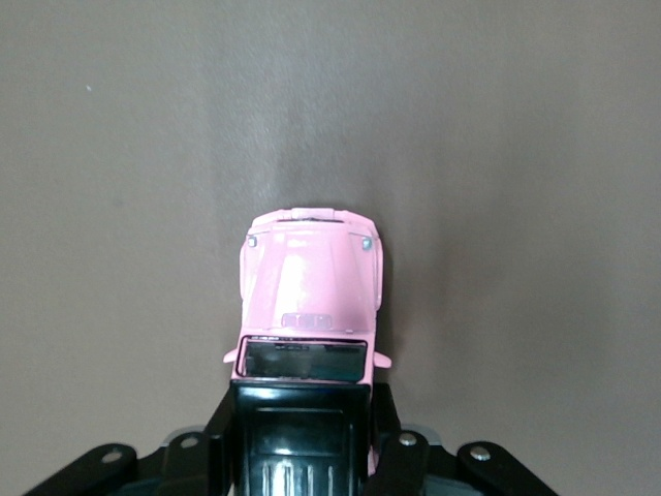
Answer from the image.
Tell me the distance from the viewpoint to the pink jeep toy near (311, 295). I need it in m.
Maybe 0.130 m.

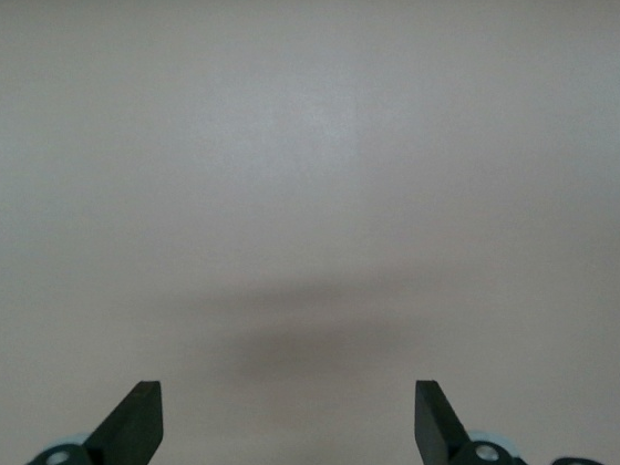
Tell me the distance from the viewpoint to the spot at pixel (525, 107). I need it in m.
Maybe 0.573 m.

